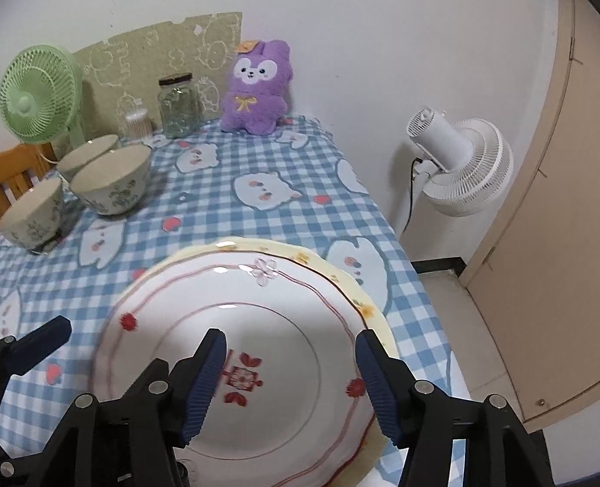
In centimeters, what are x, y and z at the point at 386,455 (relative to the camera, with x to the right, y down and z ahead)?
(6.5, 14.9, 13.7)

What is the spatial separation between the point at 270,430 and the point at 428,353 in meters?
0.148

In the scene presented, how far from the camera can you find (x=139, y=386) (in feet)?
0.215

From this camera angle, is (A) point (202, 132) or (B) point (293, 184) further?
(A) point (202, 132)

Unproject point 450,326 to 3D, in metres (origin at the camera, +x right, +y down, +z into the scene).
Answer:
(0.687, 0.362, 1.030)

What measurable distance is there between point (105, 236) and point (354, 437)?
0.344m

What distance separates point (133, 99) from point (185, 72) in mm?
143

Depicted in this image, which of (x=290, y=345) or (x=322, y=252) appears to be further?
(x=322, y=252)

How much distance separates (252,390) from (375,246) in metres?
0.201

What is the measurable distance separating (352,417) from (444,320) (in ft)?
3.770

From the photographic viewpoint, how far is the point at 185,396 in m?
0.065

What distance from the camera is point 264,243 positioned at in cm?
22.6

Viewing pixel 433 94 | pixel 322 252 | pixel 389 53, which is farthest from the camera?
pixel 433 94

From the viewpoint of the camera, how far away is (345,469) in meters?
0.100

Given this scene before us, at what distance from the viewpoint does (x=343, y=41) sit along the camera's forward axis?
1.623 ft

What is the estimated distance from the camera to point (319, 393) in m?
0.147

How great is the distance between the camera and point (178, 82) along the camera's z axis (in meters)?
0.422

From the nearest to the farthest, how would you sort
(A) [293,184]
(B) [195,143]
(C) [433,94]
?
1. (A) [293,184]
2. (B) [195,143]
3. (C) [433,94]

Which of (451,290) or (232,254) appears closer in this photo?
(232,254)

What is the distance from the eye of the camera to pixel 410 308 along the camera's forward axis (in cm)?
23.2

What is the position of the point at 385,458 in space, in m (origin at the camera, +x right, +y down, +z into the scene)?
(0.063, 0.150, 0.136)

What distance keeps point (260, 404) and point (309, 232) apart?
0.195 m

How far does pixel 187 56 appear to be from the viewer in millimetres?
455
